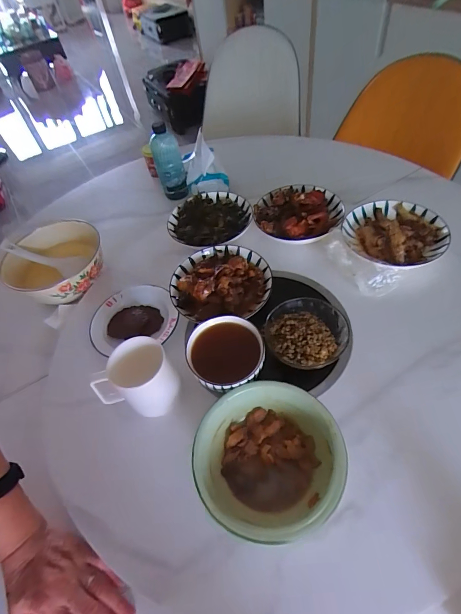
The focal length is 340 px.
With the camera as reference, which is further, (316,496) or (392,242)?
(392,242)

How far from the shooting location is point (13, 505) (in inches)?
16.33

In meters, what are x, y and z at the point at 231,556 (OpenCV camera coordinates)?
(0.001, 0.284, 0.387)

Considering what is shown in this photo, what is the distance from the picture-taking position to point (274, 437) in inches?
17.53

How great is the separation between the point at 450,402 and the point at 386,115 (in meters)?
1.080

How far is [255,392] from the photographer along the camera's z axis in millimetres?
454

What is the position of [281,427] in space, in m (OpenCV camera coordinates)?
(0.067, 0.160, 0.451)

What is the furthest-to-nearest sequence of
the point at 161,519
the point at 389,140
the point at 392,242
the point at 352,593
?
the point at 389,140
the point at 392,242
the point at 161,519
the point at 352,593

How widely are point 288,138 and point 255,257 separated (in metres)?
0.592

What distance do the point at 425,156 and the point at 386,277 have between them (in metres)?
0.964

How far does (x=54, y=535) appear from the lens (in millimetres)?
434

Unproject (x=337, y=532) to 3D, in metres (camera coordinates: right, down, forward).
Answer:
(0.123, 0.260, 0.391)

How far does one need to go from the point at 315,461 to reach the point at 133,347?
276mm

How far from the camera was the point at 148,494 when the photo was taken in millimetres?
543

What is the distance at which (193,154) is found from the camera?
2.872 feet

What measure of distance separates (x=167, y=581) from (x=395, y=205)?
0.705 meters

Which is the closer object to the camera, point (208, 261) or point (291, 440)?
point (291, 440)

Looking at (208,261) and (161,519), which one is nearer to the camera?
(161,519)

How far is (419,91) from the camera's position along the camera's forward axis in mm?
1074

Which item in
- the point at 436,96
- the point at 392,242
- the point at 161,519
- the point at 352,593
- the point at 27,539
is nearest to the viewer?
the point at 352,593

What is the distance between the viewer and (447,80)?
3.379 ft

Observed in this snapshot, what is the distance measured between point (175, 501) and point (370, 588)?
28.9 cm

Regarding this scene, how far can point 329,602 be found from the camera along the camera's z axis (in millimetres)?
352
